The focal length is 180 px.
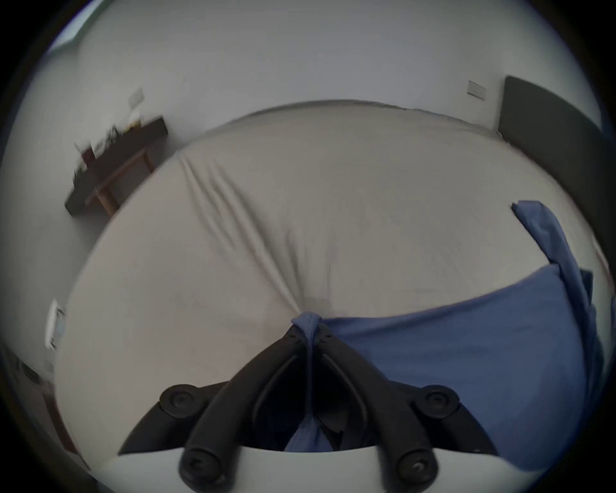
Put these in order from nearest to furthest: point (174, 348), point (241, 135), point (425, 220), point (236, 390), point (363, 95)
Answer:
point (236, 390), point (174, 348), point (425, 220), point (241, 135), point (363, 95)

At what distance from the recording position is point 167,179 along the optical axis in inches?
16.29

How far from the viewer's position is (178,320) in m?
0.14

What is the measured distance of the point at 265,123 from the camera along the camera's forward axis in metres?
0.60

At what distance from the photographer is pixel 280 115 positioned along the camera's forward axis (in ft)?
2.23

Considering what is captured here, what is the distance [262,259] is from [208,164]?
377mm

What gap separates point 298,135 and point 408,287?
0.44 meters

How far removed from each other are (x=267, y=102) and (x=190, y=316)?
3.521ft

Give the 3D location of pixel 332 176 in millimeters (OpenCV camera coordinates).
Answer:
(36, -105, 256)

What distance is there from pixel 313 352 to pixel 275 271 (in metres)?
0.09

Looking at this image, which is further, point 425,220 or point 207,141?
point 207,141

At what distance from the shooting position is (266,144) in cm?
40.4

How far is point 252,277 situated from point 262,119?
2.661 ft

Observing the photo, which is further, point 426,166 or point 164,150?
point 164,150

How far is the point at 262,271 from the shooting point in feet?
0.54

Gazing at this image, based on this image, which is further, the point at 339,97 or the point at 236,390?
the point at 339,97

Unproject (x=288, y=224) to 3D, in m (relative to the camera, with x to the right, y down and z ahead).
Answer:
(-0.022, -0.025, 0.200)

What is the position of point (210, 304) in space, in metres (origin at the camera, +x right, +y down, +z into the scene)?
(-0.091, 0.054, 0.150)

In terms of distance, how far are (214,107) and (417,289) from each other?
1238mm

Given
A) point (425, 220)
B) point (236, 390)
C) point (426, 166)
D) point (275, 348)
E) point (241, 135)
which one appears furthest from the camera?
point (241, 135)

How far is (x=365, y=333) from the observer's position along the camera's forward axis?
12.7 centimetres

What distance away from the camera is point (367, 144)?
0.33m

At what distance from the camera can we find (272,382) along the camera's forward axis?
0.197 ft
